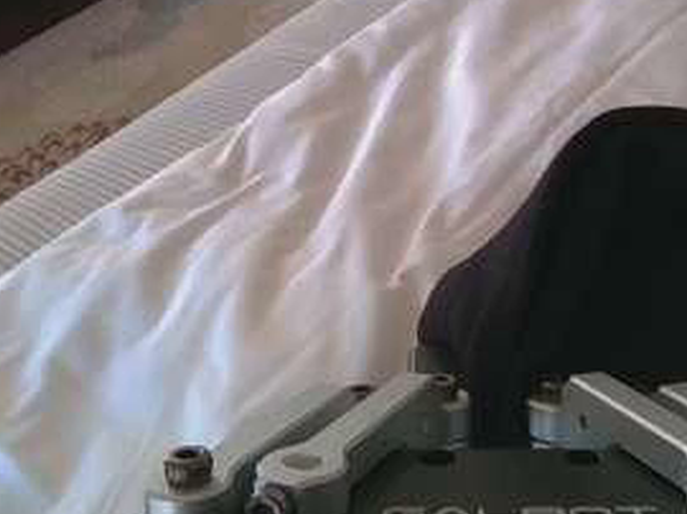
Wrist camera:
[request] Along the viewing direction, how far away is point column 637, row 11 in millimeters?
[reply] about 615 mm
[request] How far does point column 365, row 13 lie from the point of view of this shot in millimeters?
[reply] about 1214 mm
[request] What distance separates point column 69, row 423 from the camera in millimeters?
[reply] about 505 mm
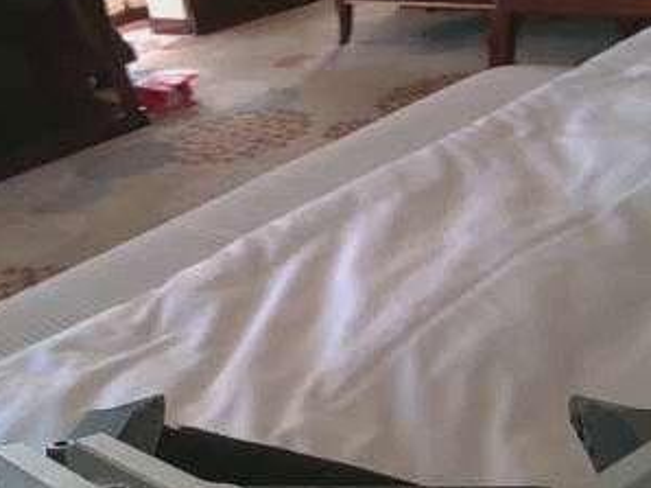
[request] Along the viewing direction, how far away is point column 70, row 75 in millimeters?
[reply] about 3535 mm
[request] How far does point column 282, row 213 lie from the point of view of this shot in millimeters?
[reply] about 1230 mm
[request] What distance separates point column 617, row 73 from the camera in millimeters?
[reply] about 1038 mm
